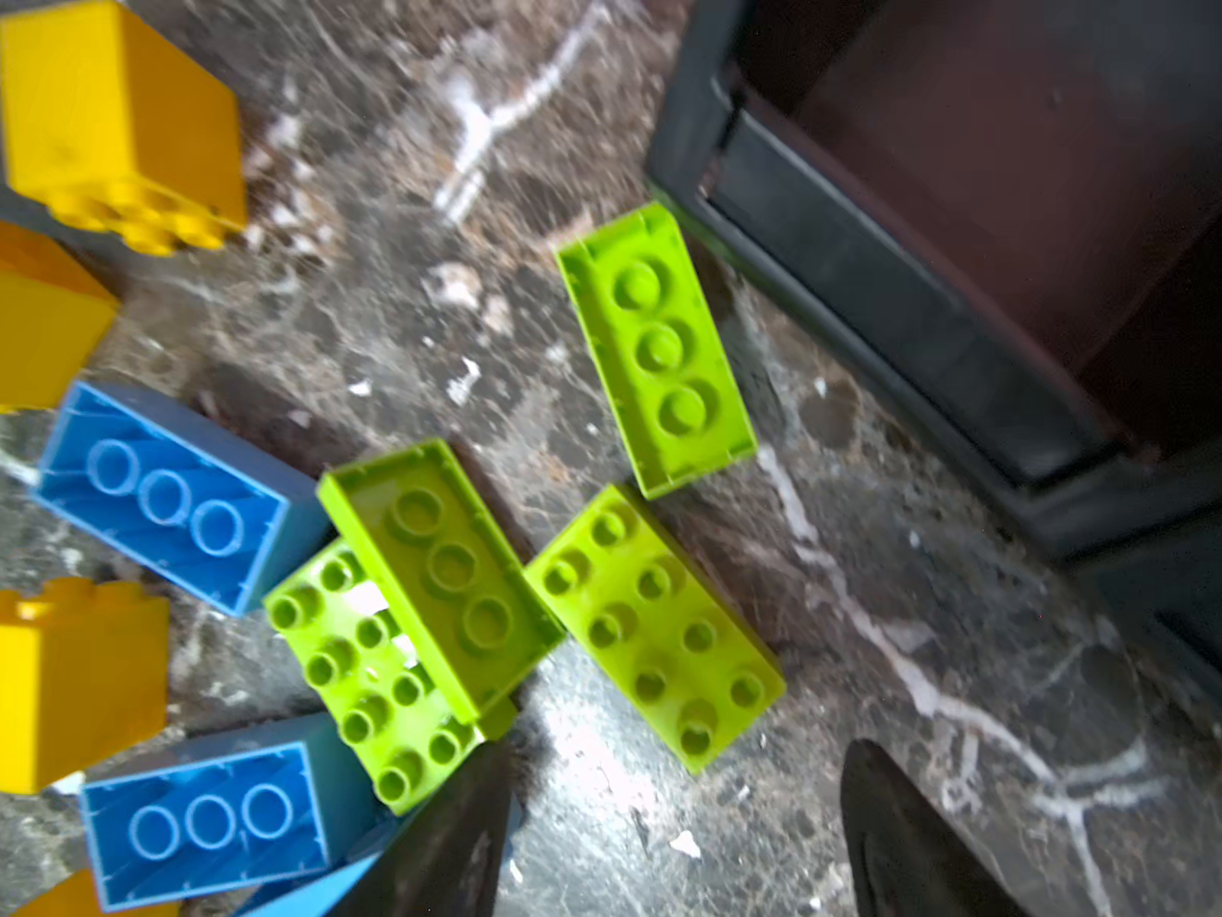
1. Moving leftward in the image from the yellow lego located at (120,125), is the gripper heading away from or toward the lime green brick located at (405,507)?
Away from
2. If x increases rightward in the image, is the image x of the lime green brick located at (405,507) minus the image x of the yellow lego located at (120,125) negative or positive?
Positive
